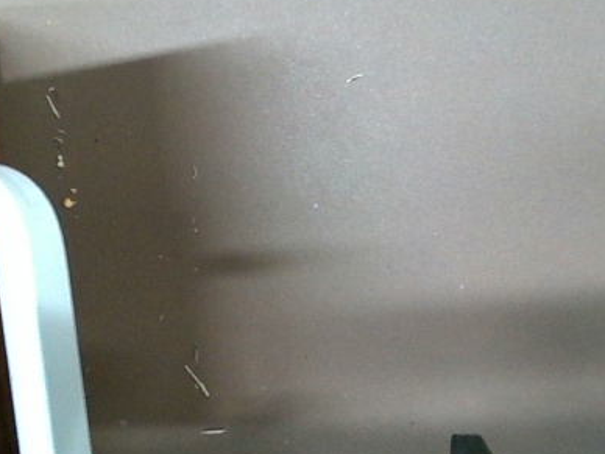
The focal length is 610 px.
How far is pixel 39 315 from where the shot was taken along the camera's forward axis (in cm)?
11.4

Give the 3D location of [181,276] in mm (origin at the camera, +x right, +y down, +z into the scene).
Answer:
(-54, 22, 271)

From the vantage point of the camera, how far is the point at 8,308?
0.114 m

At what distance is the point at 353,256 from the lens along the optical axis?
25.5 cm

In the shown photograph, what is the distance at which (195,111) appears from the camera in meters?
0.264

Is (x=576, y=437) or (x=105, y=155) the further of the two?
(x=105, y=155)

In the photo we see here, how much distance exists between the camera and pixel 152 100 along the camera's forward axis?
0.879 ft

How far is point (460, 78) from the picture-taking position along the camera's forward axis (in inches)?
9.46

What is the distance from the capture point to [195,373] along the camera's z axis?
0.273 metres

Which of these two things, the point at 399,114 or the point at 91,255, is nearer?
the point at 399,114

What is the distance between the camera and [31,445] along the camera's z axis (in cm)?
11.5

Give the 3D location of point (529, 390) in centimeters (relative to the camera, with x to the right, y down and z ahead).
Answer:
(9.2, 6.6, 24.4)

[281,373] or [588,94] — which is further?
[281,373]

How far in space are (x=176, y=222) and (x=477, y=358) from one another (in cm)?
14.1

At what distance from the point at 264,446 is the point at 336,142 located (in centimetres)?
13.7

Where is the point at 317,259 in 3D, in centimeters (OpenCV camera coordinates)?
(0.6, 1.4, 25.8)

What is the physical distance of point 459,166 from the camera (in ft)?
0.797

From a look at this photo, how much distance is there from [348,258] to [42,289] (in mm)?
156

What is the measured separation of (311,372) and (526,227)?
0.356 feet

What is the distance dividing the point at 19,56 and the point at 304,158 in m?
0.143

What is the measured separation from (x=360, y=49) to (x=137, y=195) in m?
0.117
